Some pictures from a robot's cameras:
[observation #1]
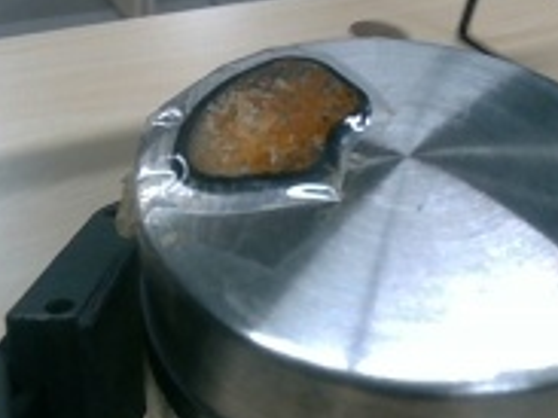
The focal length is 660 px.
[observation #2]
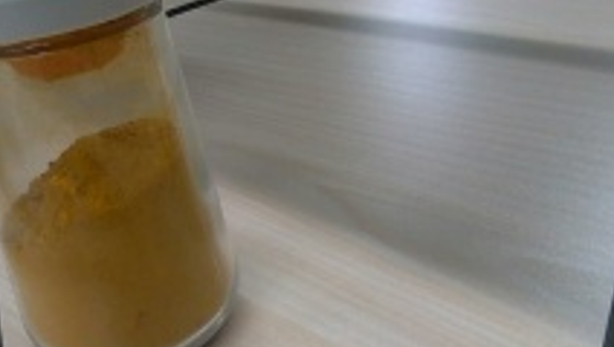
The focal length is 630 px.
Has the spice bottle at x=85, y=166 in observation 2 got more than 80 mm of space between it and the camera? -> Yes
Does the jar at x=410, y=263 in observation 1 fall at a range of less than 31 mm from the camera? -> No
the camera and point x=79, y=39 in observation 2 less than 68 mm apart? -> No
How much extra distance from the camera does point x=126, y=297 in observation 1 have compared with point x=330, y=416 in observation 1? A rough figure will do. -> Approx. 20 mm
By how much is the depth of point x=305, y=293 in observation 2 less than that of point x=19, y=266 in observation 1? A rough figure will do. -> 99 mm
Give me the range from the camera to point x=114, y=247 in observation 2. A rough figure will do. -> Approx. 174 mm
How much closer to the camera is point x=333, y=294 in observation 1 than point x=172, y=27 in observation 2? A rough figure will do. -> 486 mm
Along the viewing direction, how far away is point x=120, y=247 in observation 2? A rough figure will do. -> Approx. 174 mm
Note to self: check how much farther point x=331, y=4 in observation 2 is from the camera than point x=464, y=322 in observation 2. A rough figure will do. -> Approx. 350 mm
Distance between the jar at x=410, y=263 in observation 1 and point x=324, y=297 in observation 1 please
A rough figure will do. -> Approx. 10 mm
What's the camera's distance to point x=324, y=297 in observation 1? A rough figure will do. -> Approx. 65 mm
